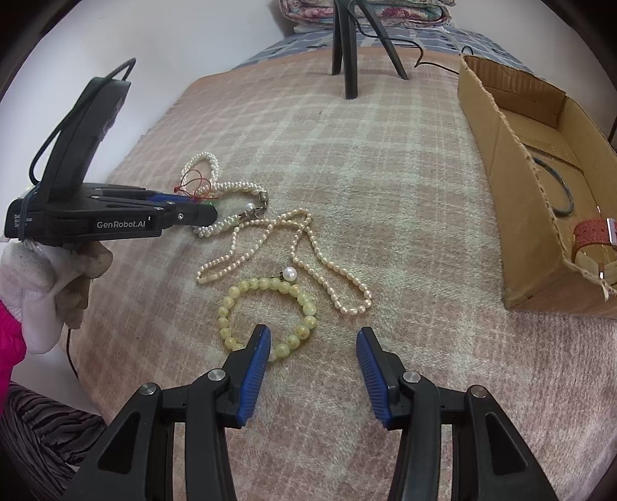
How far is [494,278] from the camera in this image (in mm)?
112

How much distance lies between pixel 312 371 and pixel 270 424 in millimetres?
41

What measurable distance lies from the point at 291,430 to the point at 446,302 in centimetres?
11.2

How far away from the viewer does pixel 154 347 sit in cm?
15.5

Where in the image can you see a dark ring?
(558,185)

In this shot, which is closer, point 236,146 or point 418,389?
point 418,389

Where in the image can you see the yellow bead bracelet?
[266, 312]

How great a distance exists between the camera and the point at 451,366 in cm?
10.1

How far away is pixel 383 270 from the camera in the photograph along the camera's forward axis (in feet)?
0.44

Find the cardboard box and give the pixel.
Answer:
(513, 162)

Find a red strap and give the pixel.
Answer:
(590, 235)

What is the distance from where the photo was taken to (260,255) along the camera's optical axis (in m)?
0.16

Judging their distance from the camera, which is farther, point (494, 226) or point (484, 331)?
point (494, 226)

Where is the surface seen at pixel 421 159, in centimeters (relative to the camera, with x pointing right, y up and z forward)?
(8.9, 8.7, 16.1)

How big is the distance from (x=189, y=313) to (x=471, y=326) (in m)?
0.19

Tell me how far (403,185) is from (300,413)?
0.531 feet

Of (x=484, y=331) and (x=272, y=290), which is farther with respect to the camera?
(x=272, y=290)

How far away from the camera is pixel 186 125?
32.6cm

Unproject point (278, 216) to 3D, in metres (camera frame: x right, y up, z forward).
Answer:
(-0.023, 0.037, 0.165)

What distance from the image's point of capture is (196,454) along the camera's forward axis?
3.9 centimetres

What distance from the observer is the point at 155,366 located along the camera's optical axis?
5.81 inches
